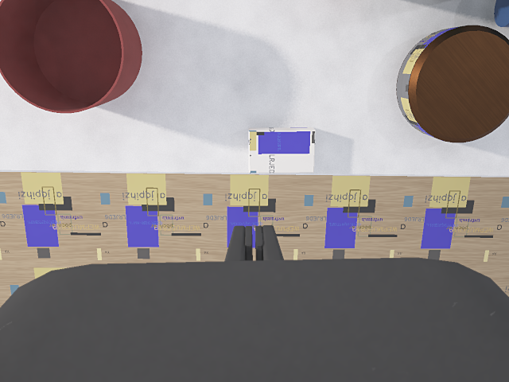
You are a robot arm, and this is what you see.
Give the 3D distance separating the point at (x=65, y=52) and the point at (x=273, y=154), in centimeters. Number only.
17.8

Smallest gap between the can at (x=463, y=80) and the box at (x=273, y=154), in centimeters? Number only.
7.1

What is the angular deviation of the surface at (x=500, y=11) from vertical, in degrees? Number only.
0

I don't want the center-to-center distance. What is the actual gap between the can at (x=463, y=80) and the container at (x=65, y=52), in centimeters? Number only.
20.1

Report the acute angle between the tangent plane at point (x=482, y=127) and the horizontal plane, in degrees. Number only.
0

